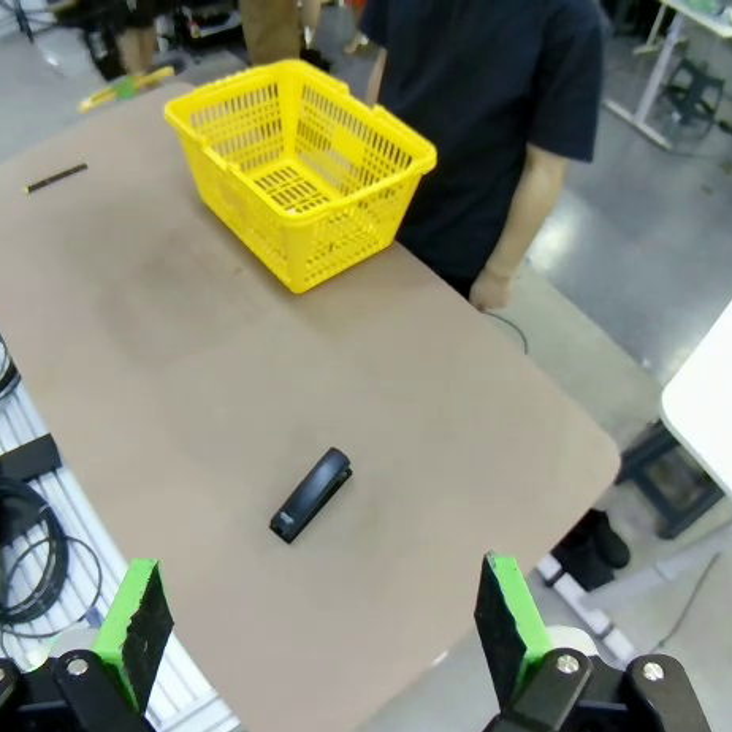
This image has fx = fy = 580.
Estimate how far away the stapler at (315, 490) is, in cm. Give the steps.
Real span: about 11.9 cm
Opposite edges: (276, 535), (346, 455)
Span in the image = sqrt((346 - 276)^2 + (535 - 455)^2) = 106 px
Distance = focal length * real span / span in the image = 580 * 11.9 / 106 = 65.1 cm
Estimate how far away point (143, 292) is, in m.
0.832
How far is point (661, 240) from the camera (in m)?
2.307
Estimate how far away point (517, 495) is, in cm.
68.6
